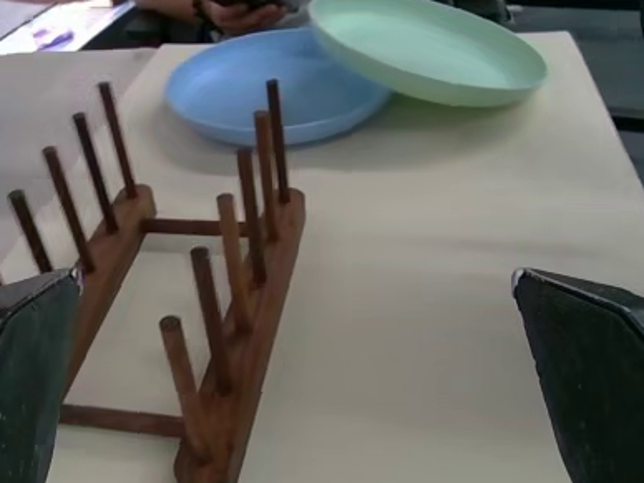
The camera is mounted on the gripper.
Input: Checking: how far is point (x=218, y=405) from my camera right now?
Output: 28.2 cm
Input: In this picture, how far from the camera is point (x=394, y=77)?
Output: 47.2 cm
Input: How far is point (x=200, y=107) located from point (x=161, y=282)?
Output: 21.6 cm
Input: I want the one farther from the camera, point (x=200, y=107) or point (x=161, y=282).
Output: point (x=200, y=107)
